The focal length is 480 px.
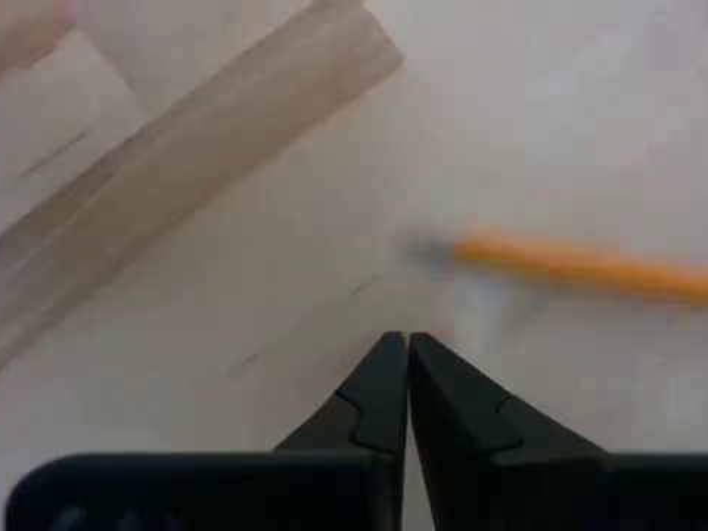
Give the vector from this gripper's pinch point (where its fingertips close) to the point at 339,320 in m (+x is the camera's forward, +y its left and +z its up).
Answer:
(0.003, 0.016, 0.008)

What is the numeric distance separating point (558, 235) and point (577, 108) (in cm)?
3.1

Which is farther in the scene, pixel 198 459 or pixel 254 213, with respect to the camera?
pixel 254 213

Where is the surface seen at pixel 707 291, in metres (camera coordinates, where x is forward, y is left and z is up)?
(0.117, -0.089, -0.006)

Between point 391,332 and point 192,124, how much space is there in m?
0.064

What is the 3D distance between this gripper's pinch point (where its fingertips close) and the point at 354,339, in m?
0.013

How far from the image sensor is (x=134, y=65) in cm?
10.6

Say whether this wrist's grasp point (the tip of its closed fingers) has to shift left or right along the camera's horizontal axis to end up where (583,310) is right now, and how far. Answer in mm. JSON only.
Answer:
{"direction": "right", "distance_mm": 44}

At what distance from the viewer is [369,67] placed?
0.363 feet

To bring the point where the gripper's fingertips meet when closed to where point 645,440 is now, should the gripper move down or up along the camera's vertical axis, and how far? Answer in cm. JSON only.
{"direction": "down", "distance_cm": 2.5}

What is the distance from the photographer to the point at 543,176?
115 mm

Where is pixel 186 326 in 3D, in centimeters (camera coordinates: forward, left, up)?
(10.9, 3.8, -1.4)

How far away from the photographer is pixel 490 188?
11.4 cm

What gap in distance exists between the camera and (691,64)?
118 millimetres

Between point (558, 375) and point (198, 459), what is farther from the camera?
point (558, 375)

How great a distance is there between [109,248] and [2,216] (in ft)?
0.077

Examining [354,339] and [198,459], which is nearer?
[198,459]

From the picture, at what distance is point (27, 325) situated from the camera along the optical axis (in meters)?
0.106

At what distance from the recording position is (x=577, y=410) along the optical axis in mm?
118

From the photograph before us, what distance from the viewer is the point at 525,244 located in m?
0.114

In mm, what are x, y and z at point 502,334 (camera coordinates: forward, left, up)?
(114, -36, -17)

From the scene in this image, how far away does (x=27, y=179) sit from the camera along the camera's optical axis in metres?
0.105

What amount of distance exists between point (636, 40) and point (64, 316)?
15.0 centimetres

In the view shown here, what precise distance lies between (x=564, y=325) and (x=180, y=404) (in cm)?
9.3
